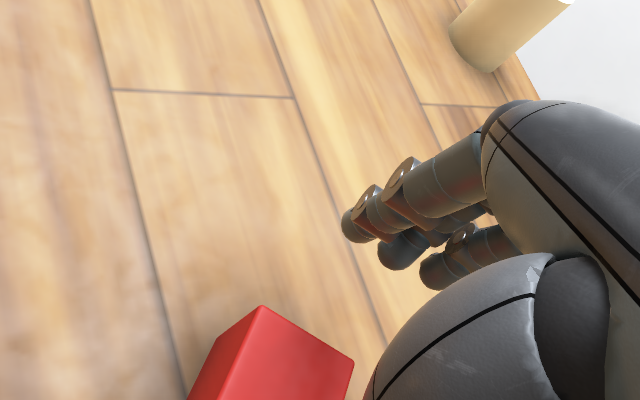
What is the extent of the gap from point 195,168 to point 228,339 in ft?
0.343

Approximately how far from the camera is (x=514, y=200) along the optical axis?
0.365 feet

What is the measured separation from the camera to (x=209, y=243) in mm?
294

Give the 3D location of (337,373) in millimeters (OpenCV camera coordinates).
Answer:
(7, 73, 239)

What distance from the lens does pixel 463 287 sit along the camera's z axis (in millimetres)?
95

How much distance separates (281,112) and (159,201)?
0.110 m

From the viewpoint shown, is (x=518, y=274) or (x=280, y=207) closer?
(x=518, y=274)

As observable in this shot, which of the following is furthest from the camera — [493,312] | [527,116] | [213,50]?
[213,50]

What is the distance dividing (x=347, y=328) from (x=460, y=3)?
1.272 ft

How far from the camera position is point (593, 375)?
0.254 feet

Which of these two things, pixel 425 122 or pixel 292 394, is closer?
pixel 292 394

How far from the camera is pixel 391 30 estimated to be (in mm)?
479

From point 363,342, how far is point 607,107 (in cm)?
89.9

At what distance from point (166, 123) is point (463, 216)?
7.01 inches

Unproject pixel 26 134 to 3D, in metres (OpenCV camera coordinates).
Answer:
(-0.139, -0.031, 0.271)

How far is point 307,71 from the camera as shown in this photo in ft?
1.307

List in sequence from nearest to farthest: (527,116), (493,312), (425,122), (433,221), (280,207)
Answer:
(493,312) < (527,116) < (433,221) < (280,207) < (425,122)

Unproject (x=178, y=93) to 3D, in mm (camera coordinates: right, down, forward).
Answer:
(-82, -62, 330)

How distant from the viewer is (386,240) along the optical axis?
221 millimetres

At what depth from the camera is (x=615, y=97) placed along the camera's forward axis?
101.4cm

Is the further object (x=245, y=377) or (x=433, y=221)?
(x=245, y=377)

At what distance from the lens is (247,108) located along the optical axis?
0.352 m

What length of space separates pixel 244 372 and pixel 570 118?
15.4 cm
